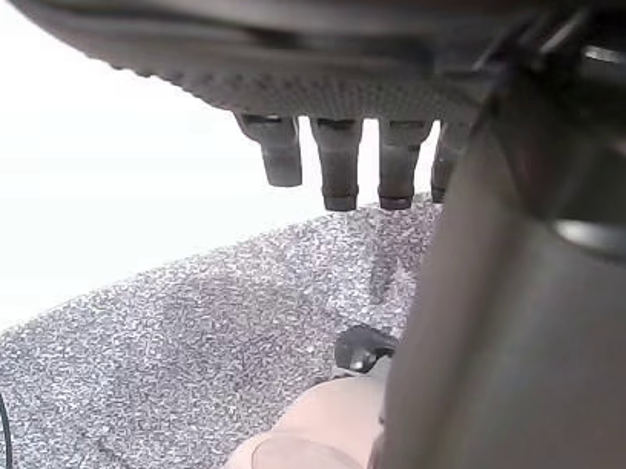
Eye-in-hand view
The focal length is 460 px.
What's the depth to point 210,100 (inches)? 3.4 inches
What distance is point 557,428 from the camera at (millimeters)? 59 millimeters
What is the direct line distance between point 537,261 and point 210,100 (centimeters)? 6.2 centimeters
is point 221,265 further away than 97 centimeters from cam no
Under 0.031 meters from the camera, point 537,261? no
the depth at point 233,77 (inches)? 2.7 inches
